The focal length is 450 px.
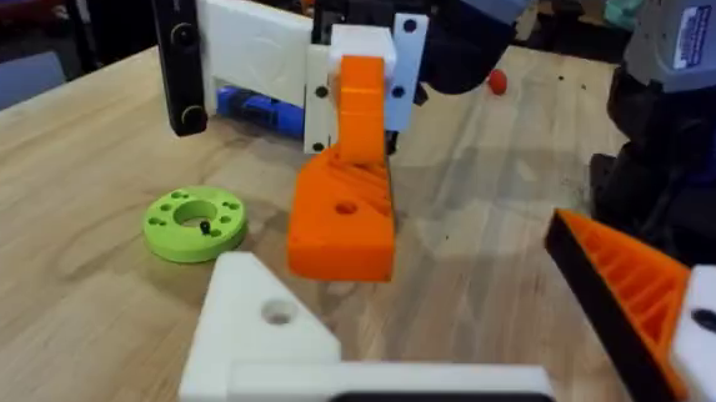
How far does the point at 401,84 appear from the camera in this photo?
0.276m

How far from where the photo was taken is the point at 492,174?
0.531 metres

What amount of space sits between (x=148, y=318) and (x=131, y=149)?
25.3 cm

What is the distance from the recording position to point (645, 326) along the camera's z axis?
14.9 centimetres

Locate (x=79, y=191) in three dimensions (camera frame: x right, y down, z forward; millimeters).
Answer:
(-277, -9, 440)

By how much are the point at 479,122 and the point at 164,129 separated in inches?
16.24

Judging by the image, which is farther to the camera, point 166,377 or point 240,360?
point 166,377

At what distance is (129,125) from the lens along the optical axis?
549 millimetres

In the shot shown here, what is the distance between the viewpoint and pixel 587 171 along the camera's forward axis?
55.1cm

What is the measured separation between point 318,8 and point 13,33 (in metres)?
3.381

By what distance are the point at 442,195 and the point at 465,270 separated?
0.110 metres

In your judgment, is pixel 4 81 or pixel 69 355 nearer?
pixel 69 355

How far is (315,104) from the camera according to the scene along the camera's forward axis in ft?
0.928

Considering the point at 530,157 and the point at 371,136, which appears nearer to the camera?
the point at 371,136

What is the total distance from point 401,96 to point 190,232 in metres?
0.215

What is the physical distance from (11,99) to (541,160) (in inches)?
55.14

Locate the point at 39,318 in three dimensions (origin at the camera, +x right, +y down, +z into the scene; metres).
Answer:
(-0.233, 0.086, 0.322)

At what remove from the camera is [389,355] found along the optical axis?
0.326 meters

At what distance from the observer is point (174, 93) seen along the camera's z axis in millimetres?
337

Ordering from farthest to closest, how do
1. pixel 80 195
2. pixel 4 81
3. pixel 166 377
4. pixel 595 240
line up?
pixel 4 81, pixel 80 195, pixel 166 377, pixel 595 240

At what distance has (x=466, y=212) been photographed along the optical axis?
46.8cm

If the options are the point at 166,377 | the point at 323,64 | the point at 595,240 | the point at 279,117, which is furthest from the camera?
the point at 279,117

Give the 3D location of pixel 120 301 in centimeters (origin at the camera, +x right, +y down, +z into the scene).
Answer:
(-18.2, 7.7, 34.1)
